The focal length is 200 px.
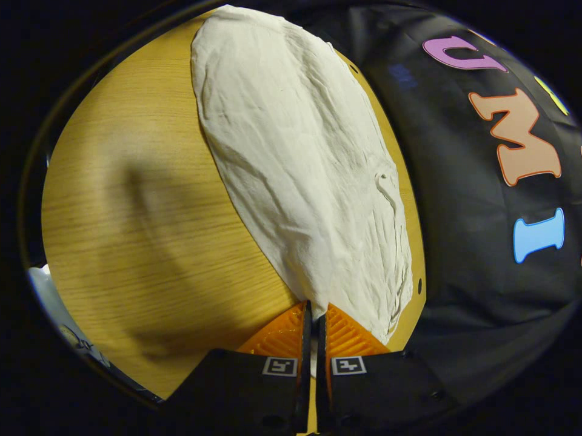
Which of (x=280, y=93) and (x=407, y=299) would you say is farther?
(x=407, y=299)

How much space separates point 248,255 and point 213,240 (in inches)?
0.89

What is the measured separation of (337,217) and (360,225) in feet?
0.102

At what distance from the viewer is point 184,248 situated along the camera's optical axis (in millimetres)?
77

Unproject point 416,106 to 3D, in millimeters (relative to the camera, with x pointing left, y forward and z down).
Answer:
(-428, 473, -464)

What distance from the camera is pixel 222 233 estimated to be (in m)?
0.092

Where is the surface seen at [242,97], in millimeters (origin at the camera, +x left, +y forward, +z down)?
(33, 98, -86)

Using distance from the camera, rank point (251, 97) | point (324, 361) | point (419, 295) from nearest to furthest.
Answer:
1. point (324, 361)
2. point (251, 97)
3. point (419, 295)

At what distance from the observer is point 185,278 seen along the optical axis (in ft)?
0.243

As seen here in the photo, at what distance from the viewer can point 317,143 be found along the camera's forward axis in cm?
16.0

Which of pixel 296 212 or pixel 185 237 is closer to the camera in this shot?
pixel 185 237

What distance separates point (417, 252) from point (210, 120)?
1.861 ft

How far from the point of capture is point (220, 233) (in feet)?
0.301

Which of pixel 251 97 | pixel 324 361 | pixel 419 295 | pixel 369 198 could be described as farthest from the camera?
pixel 419 295

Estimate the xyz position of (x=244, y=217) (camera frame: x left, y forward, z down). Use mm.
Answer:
(26, 104, 0)

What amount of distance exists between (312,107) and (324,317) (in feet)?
0.669

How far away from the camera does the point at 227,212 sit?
97mm

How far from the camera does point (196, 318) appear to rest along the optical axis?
7.1cm

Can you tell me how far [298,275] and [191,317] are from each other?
0.235 ft

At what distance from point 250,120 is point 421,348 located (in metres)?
0.903

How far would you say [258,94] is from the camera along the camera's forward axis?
107 mm

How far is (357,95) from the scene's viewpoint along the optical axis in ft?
1.057

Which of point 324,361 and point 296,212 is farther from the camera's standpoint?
point 296,212
